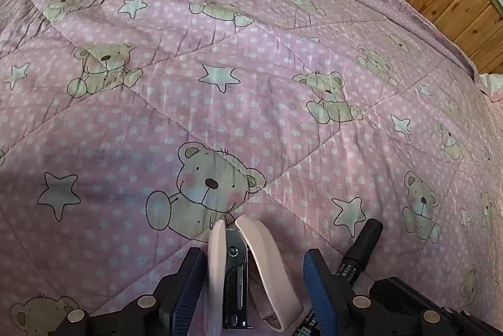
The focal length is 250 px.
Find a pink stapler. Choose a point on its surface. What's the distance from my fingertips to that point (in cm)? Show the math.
Where the fingertips would meet: pixel (253, 254), depth ≈ 13.1 cm
Pink stapler: pixel (244, 255), depth ≈ 11.1 cm
Ahead = object depth - fingertip depth = 11.1 - 13.1 = -2.0 cm
Right of the fingertips ≈ -0.4 cm
Down from the fingertips ≈ -0.4 cm
Straight-line distance = √(ahead² + right² + down²) = √((-2.0)² + (-0.4)² + (-0.4)²) = 2.1 cm
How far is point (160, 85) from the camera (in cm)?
14.9
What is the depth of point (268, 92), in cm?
17.0
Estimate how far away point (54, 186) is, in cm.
11.0
